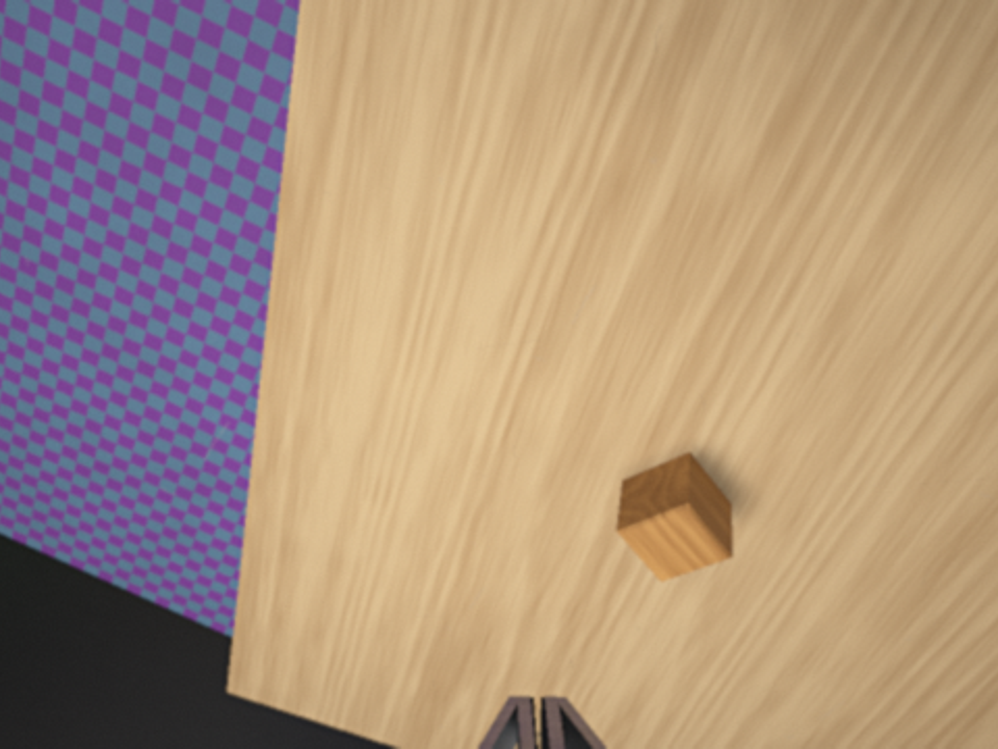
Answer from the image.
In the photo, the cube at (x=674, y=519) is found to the right of the gripper.
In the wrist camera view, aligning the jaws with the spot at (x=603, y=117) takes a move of 35 millimeters to the right and 49 millimeters up.
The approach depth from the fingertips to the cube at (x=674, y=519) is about 217 millimeters.
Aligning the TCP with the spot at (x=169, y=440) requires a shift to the left.
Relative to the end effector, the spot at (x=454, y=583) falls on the left.
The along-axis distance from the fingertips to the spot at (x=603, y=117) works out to 231 millimeters.
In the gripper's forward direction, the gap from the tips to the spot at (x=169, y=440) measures 306 millimeters.
